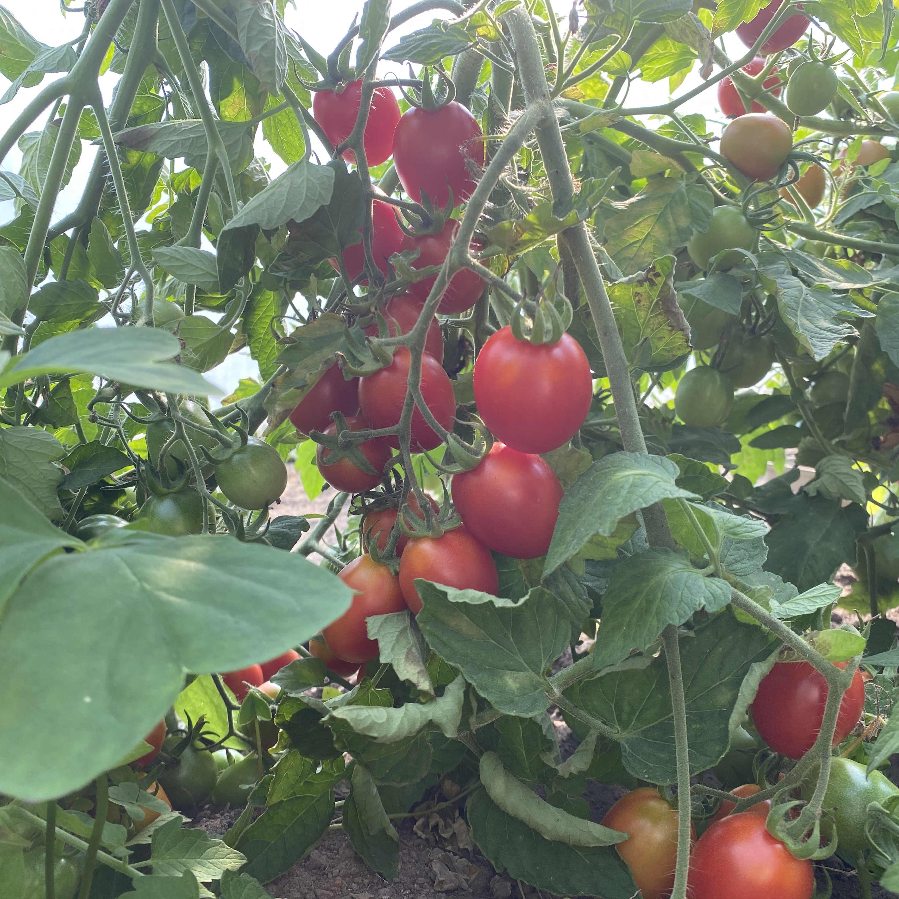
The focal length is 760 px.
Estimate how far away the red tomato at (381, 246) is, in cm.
52.2
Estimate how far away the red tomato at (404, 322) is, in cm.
49.2
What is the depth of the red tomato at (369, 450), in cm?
50.0
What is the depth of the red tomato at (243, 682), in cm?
67.2
